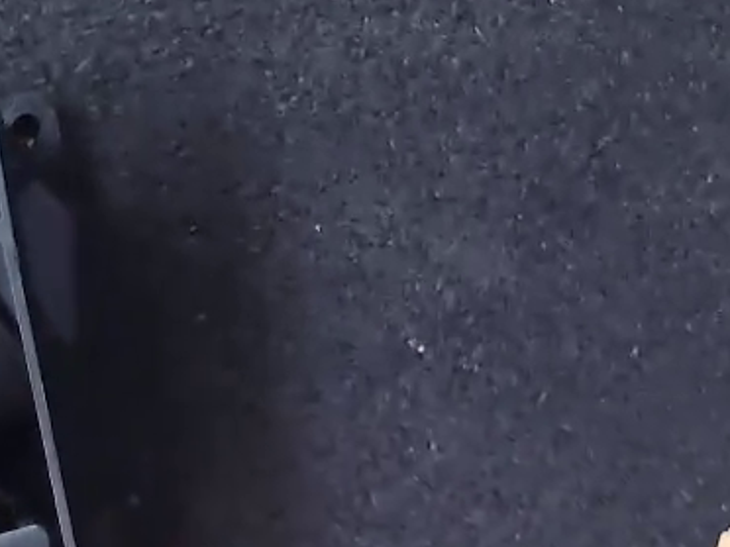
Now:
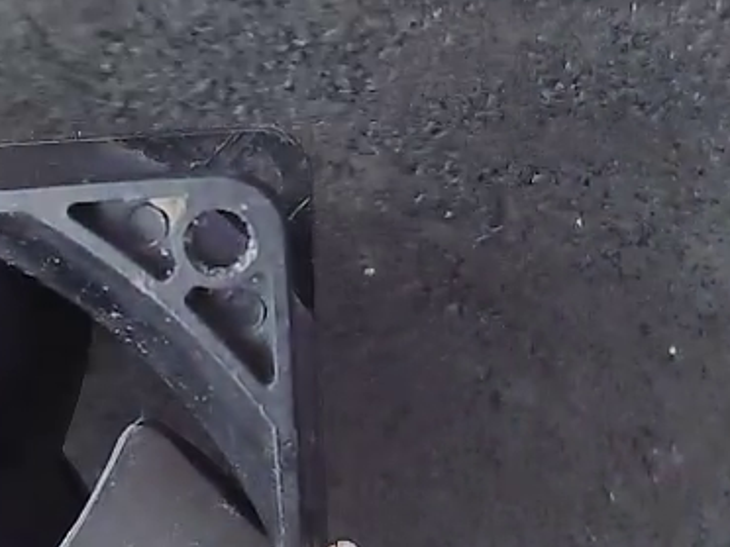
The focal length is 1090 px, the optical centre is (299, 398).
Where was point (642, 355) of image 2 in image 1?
[392, 353]
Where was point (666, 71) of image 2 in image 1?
[400, 76]
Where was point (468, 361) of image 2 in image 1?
[220, 366]
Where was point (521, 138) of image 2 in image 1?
[257, 151]
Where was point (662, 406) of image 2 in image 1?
[416, 405]
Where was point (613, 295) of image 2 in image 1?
[357, 297]
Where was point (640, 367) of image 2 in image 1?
[390, 367]
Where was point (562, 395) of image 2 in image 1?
[313, 396]
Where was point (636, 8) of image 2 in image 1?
[368, 18]
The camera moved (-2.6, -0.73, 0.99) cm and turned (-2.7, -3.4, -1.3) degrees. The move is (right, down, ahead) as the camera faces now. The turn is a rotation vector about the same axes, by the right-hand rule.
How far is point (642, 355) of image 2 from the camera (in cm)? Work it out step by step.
In image 1: (392, 353)
Lens distortion: too large to triangulate
Estimated depth: about 14.9 cm
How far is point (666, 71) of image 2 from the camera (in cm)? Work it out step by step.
In image 1: (400, 76)
Lens distortion: too large to triangulate
Estimated depth: about 13.4 cm
